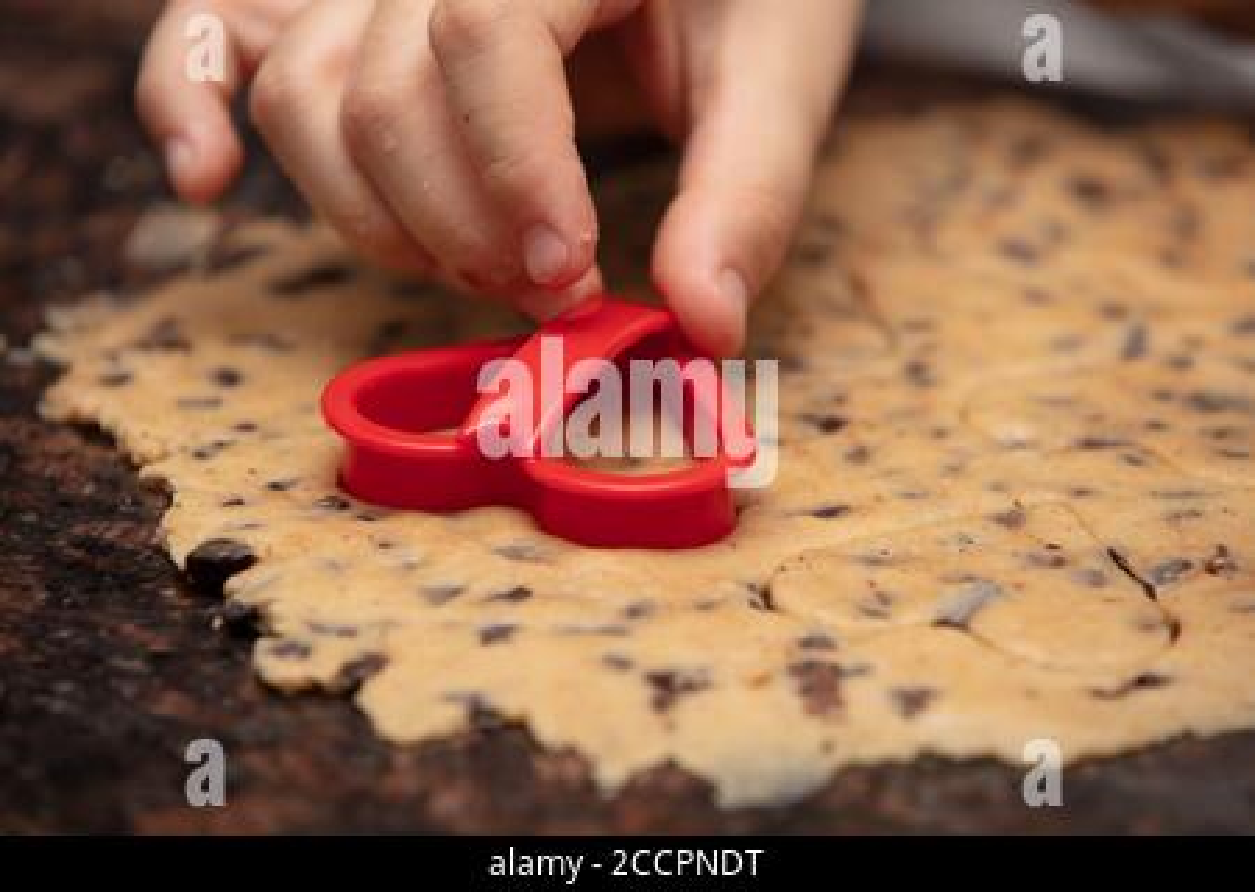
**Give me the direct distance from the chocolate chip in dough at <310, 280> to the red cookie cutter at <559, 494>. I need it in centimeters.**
10.2 cm

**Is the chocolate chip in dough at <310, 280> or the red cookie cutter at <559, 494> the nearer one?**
the red cookie cutter

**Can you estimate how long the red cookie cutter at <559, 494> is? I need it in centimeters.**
5.7 cm

